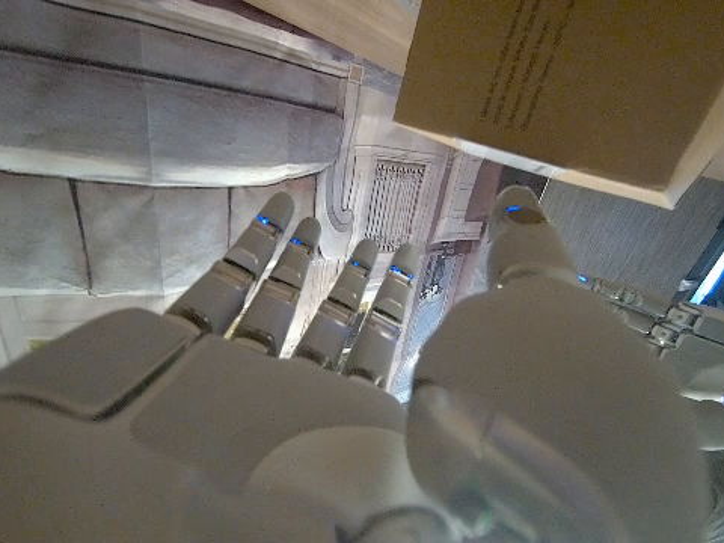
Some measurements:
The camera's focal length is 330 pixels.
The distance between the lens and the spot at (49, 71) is 0.365 m.
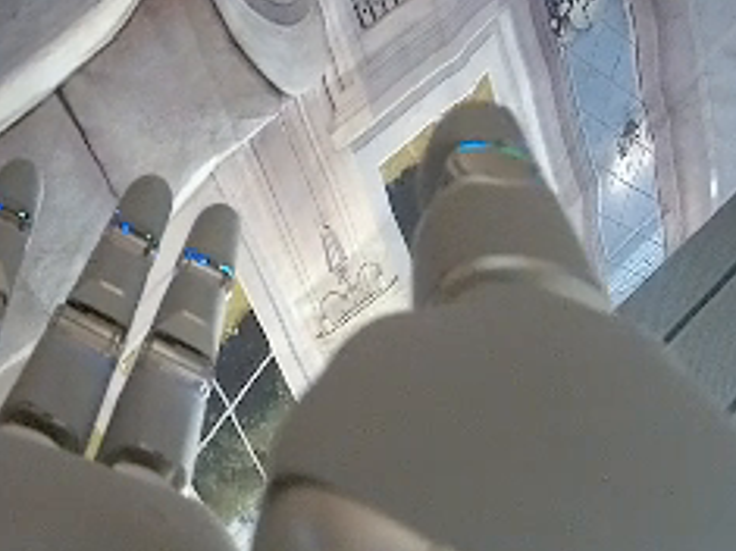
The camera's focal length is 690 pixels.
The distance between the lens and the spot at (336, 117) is 0.710 m.
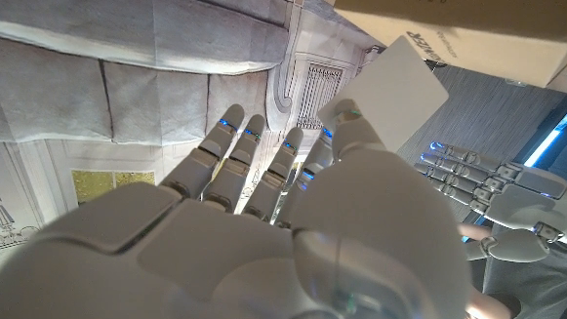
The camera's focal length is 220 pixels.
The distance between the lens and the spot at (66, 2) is 0.343 m.
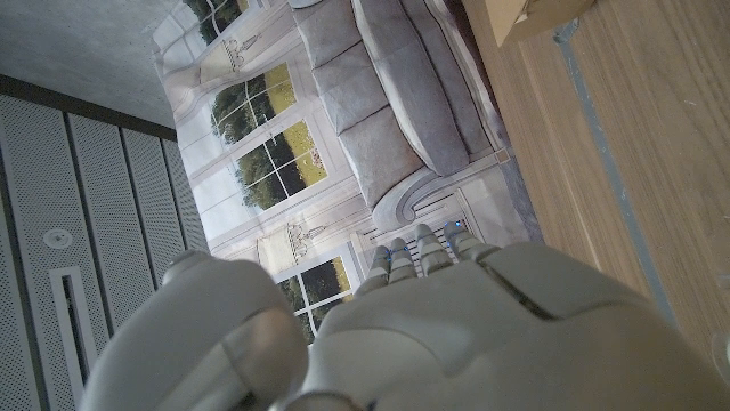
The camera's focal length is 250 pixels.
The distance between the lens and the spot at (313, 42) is 0.693 m.
